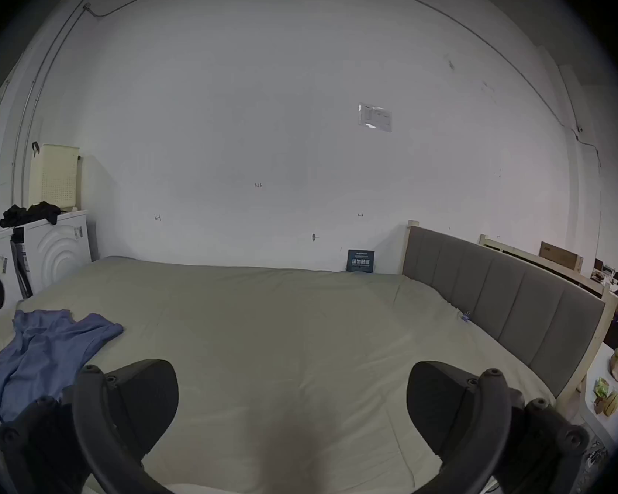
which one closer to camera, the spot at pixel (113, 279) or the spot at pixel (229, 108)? Of the spot at pixel (113, 279) and the spot at pixel (229, 108), the camera is closer to the spot at pixel (113, 279).
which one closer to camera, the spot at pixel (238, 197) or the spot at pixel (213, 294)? Of the spot at pixel (238, 197) and the spot at pixel (213, 294), the camera is closer to the spot at pixel (213, 294).
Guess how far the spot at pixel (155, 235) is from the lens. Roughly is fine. The range from the camera to the spot at pixel (155, 235) is 109 centimeters.
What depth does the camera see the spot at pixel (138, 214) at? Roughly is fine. Relative to the camera, the spot at pixel (138, 214) sits at a depth of 105 centimeters.
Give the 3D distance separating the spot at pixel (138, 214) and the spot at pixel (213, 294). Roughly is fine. The direct distance between the spot at pixel (138, 214) and the spot at pixel (213, 294) works out to 88 centimeters.
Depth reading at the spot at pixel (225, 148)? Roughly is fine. The depth of the spot at pixel (225, 148) is 106 centimeters.
